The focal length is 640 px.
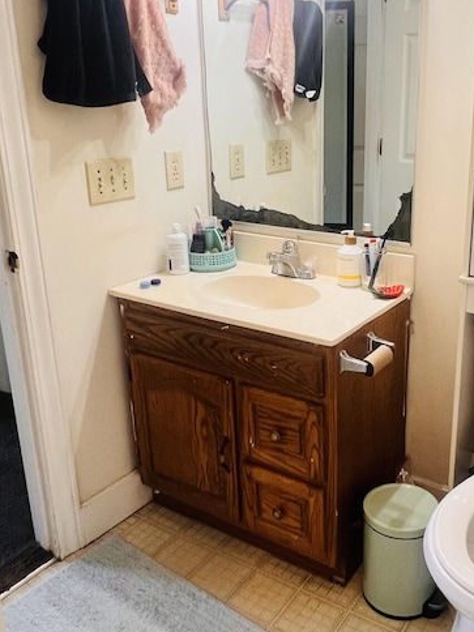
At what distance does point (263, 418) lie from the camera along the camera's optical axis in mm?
1791

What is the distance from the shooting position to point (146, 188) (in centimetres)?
208

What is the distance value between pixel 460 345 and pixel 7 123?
4.26 feet

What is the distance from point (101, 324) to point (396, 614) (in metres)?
1.20

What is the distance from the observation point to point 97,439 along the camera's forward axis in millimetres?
2110

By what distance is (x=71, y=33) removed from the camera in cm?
165

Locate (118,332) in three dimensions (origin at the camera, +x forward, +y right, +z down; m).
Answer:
(2.10, -0.38, 0.05)

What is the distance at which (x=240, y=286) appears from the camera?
211 centimetres

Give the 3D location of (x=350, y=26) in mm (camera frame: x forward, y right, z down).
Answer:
(1837, 339, -861)

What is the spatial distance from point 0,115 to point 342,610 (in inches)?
63.0

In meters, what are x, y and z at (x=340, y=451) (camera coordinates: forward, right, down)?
(1.68, 0.27, 0.35)

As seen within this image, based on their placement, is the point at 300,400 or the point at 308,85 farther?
the point at 308,85

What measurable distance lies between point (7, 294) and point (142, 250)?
464mm

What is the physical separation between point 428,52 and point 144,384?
1312 millimetres

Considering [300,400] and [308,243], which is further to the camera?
[308,243]

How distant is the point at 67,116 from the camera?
1795 millimetres

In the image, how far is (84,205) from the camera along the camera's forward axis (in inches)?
74.9

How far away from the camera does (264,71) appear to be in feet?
6.76

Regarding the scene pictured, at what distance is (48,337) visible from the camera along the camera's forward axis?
188cm

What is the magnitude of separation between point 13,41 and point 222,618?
5.30 feet
